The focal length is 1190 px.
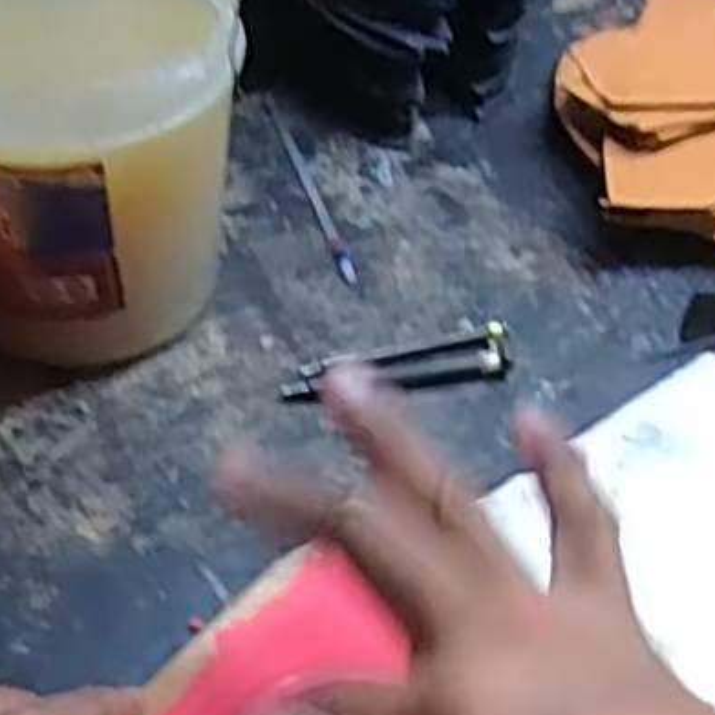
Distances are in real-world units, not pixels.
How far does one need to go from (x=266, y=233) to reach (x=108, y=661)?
0.213 meters

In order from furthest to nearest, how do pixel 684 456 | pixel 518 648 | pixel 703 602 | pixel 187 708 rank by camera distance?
pixel 684 456
pixel 703 602
pixel 187 708
pixel 518 648

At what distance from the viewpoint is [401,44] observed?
0.542m

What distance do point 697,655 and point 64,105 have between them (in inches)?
10.23

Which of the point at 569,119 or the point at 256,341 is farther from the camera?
the point at 569,119

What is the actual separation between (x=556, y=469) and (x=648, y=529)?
4.25 inches

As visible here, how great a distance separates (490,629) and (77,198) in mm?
209

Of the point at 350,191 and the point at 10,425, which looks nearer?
the point at 10,425

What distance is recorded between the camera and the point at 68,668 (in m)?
0.364

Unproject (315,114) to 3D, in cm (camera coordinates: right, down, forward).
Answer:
(-2.0, -11.5, 56.9)

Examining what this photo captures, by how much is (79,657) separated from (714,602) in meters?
0.201

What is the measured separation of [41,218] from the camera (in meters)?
0.387

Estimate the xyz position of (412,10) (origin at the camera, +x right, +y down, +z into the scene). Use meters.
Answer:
(0.024, -0.153, 0.534)

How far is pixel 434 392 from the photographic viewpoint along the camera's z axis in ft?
1.507

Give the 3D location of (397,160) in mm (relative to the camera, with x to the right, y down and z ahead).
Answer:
(18, -91, 556)

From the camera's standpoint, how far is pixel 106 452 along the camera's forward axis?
423 millimetres

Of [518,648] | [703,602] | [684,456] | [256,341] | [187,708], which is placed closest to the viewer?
[518,648]

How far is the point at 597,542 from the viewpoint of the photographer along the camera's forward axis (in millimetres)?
291

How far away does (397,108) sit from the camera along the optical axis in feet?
1.837

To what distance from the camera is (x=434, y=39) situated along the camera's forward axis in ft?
1.740

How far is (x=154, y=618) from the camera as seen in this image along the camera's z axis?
0.379m

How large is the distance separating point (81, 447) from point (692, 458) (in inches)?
8.51
